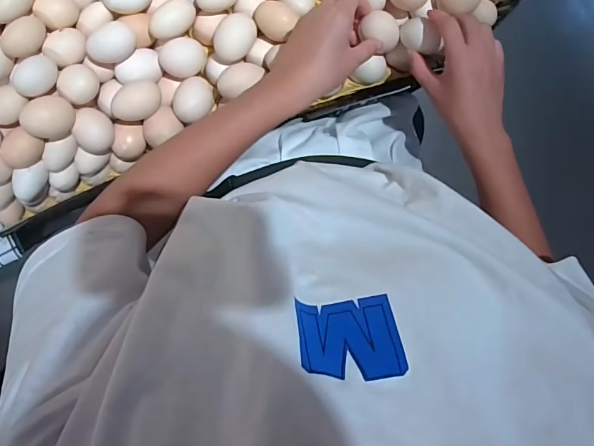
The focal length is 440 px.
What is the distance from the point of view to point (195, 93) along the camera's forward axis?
1.404ft

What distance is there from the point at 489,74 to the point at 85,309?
0.381 m

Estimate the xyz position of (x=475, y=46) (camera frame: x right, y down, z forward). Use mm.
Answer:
(164, -168, 365)

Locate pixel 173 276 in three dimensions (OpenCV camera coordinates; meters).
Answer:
(-0.071, 0.030, 0.245)

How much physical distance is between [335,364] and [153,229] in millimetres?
205

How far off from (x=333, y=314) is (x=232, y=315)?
5.1 centimetres

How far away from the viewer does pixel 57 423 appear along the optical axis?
17.8cm

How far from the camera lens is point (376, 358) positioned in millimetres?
197

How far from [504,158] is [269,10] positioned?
0.278 metres

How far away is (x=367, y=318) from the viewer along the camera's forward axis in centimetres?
21.5

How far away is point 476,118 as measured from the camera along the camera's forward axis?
0.373m

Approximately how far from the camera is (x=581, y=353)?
0.587 ft

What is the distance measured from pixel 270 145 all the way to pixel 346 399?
0.286m

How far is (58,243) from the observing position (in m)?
0.312

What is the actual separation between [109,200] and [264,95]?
0.154 meters

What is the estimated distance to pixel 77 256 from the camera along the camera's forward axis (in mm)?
285

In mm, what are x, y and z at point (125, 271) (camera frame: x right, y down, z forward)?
(-118, 32, 284)

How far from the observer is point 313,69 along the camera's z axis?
1.166 feet
